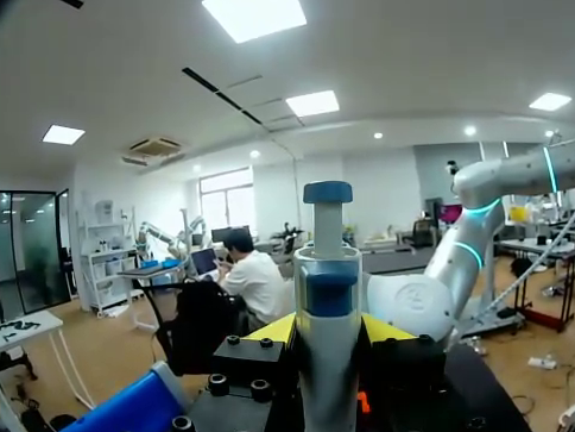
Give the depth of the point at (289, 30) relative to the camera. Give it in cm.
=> 161.8 centimeters
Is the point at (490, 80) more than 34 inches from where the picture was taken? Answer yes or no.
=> Yes
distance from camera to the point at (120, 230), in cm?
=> 410.9 centimeters
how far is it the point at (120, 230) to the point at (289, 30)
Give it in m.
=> 4.414 meters
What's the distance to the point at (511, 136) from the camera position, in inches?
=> 143.9 inches
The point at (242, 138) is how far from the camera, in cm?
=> 412.0 centimeters
